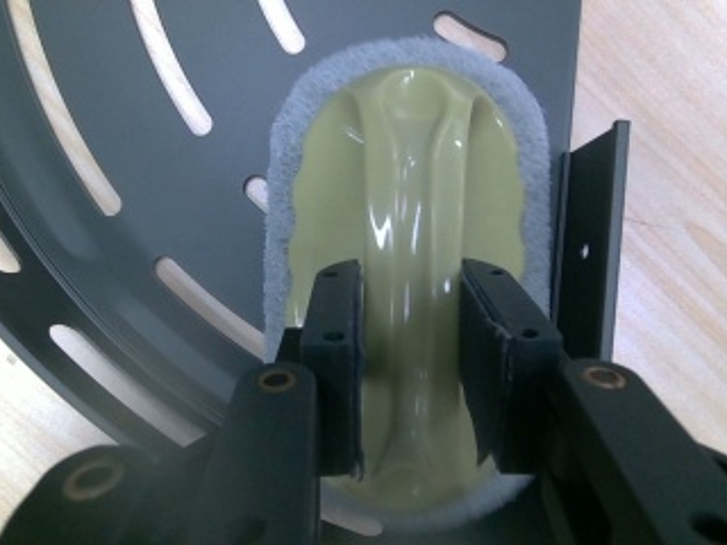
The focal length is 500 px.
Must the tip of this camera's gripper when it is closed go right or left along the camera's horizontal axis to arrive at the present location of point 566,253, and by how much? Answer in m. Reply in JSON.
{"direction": "right", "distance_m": 0.049}

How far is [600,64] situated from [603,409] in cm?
13.5

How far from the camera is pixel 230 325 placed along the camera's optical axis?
0.166 m

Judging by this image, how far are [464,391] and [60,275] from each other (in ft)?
0.466

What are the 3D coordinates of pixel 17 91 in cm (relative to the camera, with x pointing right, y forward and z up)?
(-11.6, 16.5, 6.1)

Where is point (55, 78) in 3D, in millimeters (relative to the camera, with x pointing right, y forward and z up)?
(-103, 165, 65)

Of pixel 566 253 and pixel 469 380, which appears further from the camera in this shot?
pixel 566 253

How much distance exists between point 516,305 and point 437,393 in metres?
0.022

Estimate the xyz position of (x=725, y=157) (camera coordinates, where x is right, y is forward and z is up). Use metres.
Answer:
(0.117, 0.158, 0.037)

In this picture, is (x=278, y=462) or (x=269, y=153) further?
(x=269, y=153)

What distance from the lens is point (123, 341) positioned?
165 millimetres

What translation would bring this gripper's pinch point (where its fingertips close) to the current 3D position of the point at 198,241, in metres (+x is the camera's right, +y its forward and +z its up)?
(-0.064, 0.053, 0.017)

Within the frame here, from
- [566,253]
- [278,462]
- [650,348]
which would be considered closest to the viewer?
[278,462]

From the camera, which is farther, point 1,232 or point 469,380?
point 1,232

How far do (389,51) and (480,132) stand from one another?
0.058m

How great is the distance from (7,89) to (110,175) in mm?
45

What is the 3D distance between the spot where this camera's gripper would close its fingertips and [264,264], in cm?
6.5

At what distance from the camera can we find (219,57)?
0.534 feet

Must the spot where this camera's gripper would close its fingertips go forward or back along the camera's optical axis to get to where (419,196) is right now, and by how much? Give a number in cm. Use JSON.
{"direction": "back", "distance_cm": 2.0}

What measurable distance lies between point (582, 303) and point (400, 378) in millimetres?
69

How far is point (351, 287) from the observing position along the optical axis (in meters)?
0.092

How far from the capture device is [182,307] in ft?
0.544

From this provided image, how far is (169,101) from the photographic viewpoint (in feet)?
0.538

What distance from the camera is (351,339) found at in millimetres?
76

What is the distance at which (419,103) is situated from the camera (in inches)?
3.73

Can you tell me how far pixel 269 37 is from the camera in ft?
0.531

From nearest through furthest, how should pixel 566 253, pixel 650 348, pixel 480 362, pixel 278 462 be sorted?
pixel 278 462
pixel 480 362
pixel 566 253
pixel 650 348
